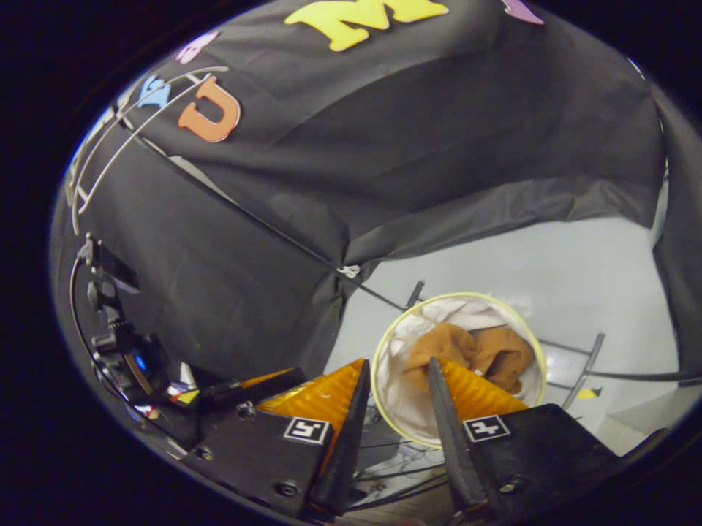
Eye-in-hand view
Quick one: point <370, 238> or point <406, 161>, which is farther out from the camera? point <370, 238>
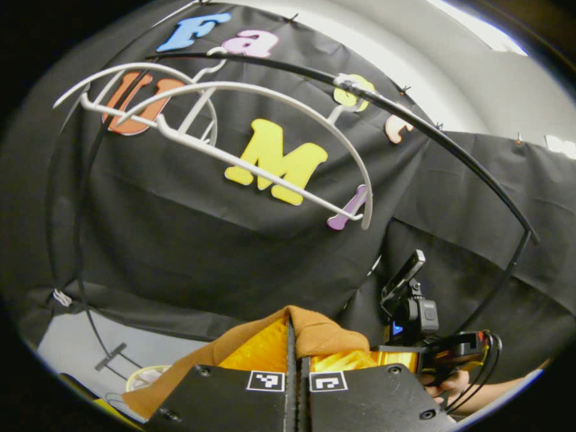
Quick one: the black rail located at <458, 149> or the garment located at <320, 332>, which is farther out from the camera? black rail
